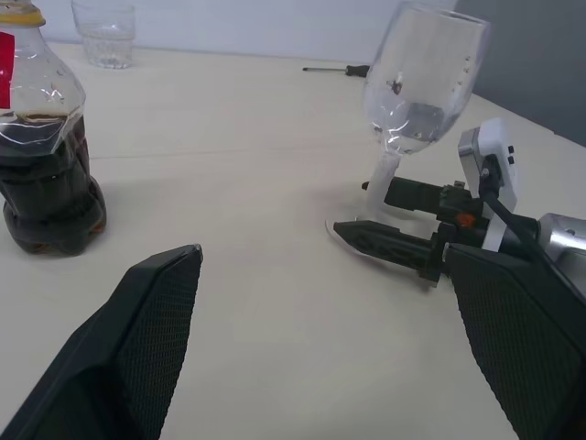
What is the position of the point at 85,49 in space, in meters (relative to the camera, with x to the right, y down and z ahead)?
(-0.300, -0.250, 0.518)

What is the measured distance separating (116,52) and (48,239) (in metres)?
0.390

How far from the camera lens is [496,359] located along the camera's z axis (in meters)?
0.078

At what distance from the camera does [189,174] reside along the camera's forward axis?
33.5 cm

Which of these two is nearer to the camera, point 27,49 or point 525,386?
point 525,386

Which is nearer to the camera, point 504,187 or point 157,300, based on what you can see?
point 157,300

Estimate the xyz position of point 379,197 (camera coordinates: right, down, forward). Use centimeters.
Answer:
(7.0, -2.1, 30.1)

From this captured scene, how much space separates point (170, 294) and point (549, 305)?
0.074 meters

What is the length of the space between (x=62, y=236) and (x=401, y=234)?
9.00 inches

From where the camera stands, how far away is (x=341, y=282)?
26.5 centimetres

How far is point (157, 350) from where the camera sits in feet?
0.233

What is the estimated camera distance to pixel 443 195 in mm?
287

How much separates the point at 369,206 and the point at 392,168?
43 mm

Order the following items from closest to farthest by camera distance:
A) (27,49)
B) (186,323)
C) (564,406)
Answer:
(564,406)
(186,323)
(27,49)

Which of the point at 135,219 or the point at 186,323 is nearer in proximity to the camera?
the point at 186,323

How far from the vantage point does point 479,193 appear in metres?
0.225

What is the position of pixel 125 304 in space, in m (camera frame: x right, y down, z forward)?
(-0.031, 0.015, 0.066)

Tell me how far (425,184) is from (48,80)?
0.278 meters

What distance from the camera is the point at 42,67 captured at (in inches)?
7.36

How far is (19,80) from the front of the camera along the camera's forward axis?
181 millimetres

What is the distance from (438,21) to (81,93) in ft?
0.683

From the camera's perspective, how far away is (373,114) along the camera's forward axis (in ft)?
0.833

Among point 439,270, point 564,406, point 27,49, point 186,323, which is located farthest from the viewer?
point 439,270
